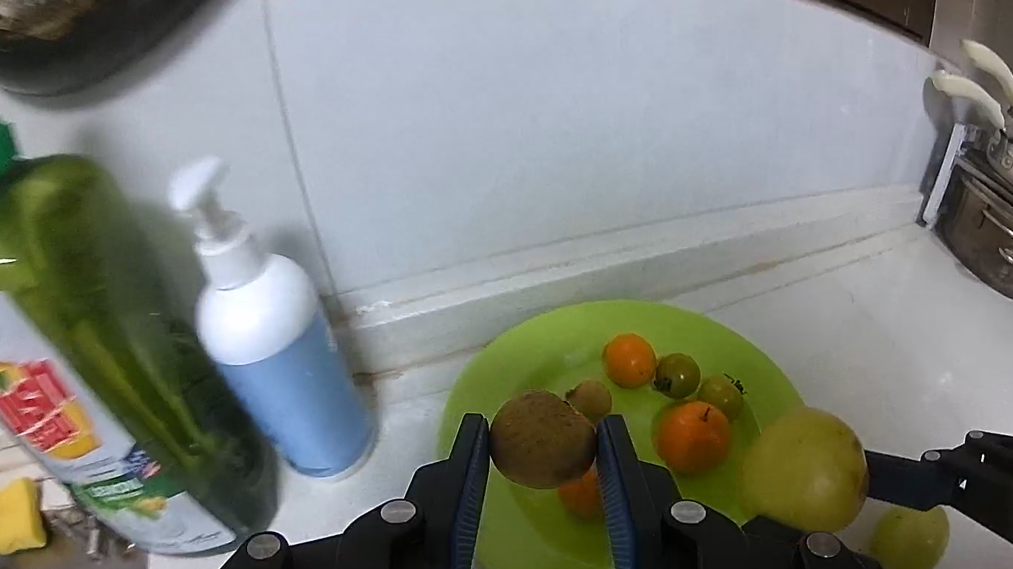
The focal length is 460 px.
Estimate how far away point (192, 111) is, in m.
0.163
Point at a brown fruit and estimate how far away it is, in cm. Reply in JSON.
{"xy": [543, 436], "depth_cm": 11.0}
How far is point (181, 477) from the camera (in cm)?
14.6
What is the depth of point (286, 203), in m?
0.218
